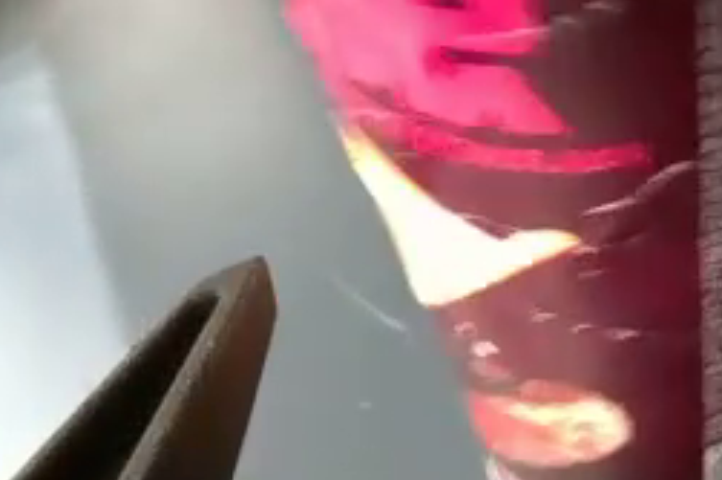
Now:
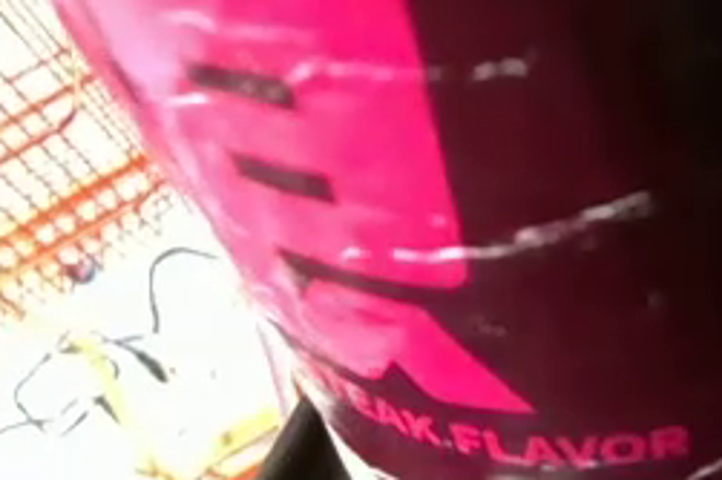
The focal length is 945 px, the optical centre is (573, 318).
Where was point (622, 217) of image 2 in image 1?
moved
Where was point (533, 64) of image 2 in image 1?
moved
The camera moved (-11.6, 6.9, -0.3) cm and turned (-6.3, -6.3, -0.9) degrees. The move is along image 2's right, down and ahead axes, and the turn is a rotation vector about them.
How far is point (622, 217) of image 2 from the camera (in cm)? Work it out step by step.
In image 1: it moved, so can't triangulate
Depth by eye ~ 4.7 cm
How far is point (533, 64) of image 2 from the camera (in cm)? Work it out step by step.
In image 1: it moved, so can't triangulate
Depth by eye ~ 4.1 cm
